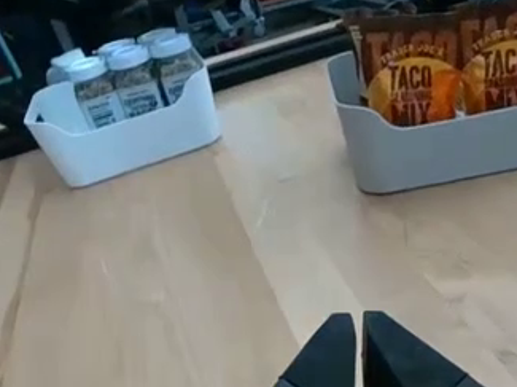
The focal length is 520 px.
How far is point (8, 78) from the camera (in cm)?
243.1
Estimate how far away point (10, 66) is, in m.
2.400
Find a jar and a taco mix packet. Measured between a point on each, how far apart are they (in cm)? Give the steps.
Jar: at (131, 66), depth ≈ 54.0 cm
Taco mix packet: at (463, 62), depth ≈ 39.1 cm
Gap across the image ≈ 30.8 cm
Depth gap = 54.0 - 39.1 = 14.9 cm
Straight-line distance = √(gap across the image² + depth gap²) = √(30.8² + 14.9²) = 34.2 cm
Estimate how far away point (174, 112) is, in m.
0.545
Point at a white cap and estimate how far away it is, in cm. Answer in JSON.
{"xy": [177, 43], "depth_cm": 53.9}
